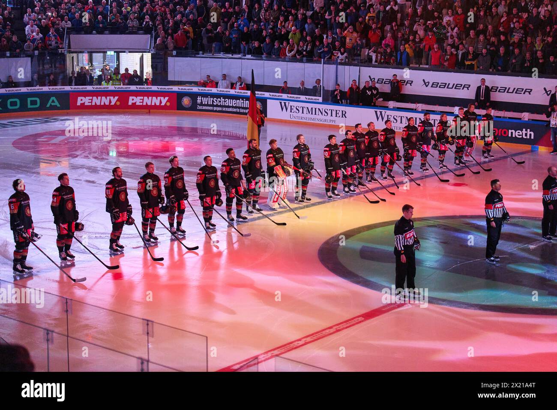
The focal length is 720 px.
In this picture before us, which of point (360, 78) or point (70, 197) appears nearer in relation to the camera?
point (70, 197)

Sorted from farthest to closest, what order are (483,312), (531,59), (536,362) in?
(531,59) > (483,312) > (536,362)

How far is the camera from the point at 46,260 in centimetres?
1375

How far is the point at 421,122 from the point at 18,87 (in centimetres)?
1914

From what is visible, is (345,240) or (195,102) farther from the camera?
(195,102)

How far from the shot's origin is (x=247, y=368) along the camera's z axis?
691cm

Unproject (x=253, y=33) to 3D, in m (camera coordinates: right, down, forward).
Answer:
(-1.21, -8.13, 34.28)

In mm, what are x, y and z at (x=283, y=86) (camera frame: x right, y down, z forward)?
(236, -5198, 31766)

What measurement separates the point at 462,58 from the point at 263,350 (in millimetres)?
21305

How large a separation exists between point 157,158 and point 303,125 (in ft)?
30.3

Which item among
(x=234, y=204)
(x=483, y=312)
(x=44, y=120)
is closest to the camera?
(x=483, y=312)

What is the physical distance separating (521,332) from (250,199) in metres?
7.85

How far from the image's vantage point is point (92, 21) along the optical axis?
3578 centimetres

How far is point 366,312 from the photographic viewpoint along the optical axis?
1124cm

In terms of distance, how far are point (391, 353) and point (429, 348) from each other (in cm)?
58

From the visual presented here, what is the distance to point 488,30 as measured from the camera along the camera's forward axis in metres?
27.8

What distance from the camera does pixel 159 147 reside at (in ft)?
82.4

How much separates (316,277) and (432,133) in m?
10.2

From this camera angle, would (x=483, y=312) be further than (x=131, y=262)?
No

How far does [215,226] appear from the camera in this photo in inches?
624

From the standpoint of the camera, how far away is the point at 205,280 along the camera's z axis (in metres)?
12.6

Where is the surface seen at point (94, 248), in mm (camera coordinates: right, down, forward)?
(-3655, 874, 14359)
